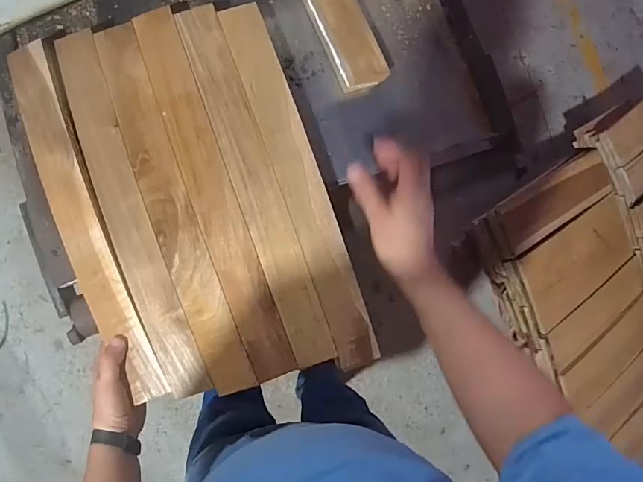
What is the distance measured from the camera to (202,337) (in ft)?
1.67

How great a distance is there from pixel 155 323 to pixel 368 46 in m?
0.43

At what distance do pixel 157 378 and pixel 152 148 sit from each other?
269 millimetres

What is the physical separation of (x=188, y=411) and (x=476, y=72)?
4.262ft

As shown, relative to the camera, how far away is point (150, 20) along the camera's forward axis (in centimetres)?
48.5

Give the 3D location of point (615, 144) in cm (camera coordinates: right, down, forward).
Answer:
(96.0, -32.5, 125.1)

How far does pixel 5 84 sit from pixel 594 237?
5.031 ft

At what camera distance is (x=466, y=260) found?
1.42 meters

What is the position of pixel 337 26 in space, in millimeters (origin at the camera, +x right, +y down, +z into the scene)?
(24, -272, 537)

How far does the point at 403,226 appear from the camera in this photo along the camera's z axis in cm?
46.2

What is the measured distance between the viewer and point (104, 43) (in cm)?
47.2

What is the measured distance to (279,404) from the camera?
1.39 meters

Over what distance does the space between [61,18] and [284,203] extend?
0.41 meters

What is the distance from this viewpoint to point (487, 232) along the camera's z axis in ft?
4.33

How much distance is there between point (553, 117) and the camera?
1670 mm

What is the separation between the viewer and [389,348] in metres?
1.56

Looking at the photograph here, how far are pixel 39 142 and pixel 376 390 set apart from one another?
133.0 cm

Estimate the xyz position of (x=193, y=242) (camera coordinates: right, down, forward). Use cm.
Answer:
(-14.4, 0.0, 50.4)
